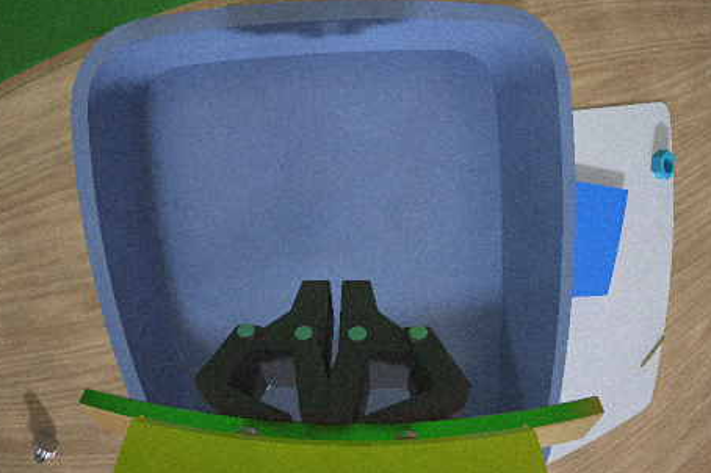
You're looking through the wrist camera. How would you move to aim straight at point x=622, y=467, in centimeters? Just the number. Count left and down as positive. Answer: -27.1, +31.8
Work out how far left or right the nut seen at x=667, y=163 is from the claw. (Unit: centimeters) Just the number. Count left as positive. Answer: -23.4
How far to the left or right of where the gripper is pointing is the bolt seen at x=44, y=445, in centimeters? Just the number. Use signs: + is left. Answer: +20.7
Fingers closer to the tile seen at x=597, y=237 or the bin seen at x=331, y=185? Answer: bin
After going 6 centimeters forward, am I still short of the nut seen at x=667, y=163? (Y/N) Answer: Y
